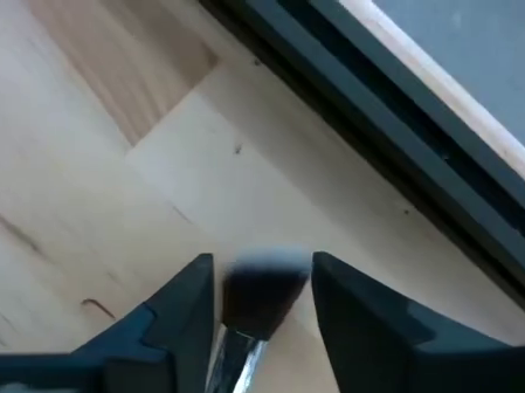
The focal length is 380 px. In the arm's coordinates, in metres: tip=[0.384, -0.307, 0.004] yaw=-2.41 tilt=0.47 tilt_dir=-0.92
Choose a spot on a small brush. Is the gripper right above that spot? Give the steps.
Small brush: pixel (268, 274)
Spot straight below the gripper: (271, 271)
Offset right in the image: about -0.001 m
Offset up in the image: about -0.001 m
Image right, in the arm's axes = (cos(yaw), sin(yaw)) = (cos(-2.41), sin(-2.41)) = (-0.744, -0.668)
Image up, in the arm's axes = (-sin(yaw), cos(yaw)) = (0.668, -0.744)
Move = offset right * image right + offset up * image up = -0.001 * (-0.744, -0.668) + (-0.001) * (0.668, -0.744) = (0.000, 0.001) m
Target = tip + move = (0.384, -0.307) + (0.000, 0.001) = (0.384, -0.306) m
Distance to move = sqrt(0.000^2 + 0.001^2) = 0.001 m
Lined up (within 0.02 m)? 0.001 < 0.02, so yes
